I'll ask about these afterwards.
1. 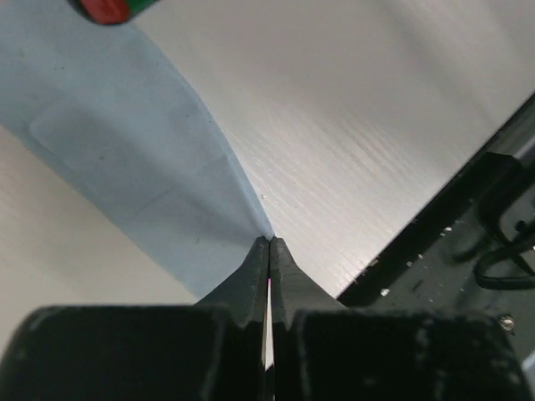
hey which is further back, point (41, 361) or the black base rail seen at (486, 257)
black base rail seen at (486, 257)

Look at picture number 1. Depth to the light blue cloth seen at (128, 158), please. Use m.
0.149

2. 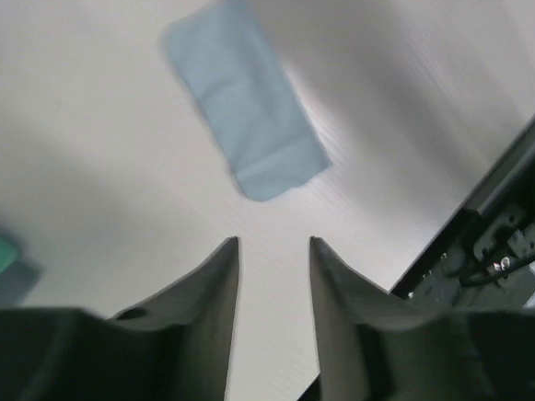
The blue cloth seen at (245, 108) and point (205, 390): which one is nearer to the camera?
point (205, 390)

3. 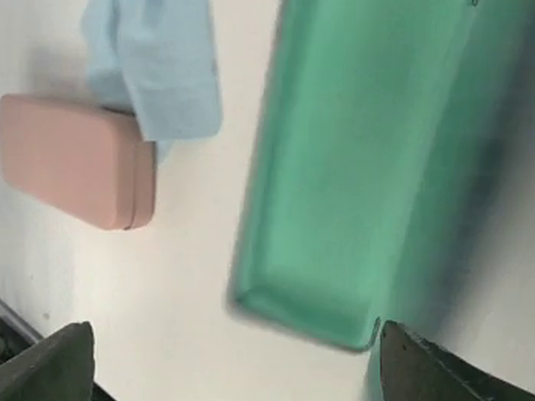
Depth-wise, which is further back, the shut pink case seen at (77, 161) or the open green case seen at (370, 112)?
shut pink case

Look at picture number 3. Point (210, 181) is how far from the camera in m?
0.336

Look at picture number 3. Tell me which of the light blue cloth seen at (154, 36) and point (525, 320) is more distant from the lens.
light blue cloth seen at (154, 36)

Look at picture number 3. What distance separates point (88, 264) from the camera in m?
0.444

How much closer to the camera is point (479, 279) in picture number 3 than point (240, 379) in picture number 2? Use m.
0.060

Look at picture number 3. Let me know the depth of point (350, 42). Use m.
0.264

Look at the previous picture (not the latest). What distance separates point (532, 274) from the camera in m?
0.349

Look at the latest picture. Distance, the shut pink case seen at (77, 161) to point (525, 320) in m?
0.273

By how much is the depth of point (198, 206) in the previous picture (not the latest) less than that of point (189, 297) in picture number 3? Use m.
0.098

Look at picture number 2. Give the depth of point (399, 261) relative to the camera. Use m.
0.313

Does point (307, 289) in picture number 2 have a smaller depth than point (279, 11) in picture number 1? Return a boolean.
False

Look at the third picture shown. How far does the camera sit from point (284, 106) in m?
0.292

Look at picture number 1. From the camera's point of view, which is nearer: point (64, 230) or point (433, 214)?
point (64, 230)

